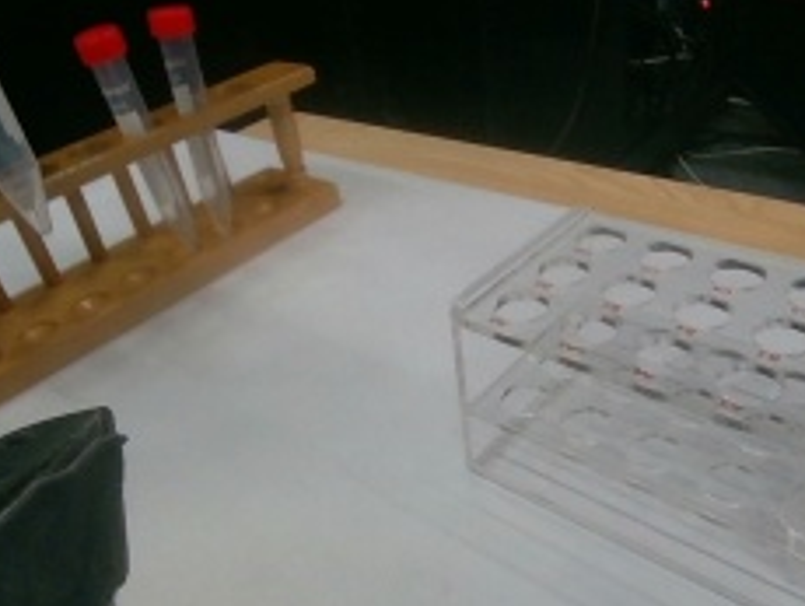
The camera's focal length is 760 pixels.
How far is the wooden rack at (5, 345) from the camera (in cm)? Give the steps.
Real size ~ 8.9 cm
Opposite edges: (79, 141), (151, 312)
Size in the image = sqrt((151 - 79)**2 + (312 - 141)**2) = 186 px
Depth = focal length * real size / size in the image = 760 * 8.9 / 186 = 36.4 cm
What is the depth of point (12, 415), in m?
0.351
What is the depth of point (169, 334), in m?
0.387
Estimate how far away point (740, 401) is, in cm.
19.6
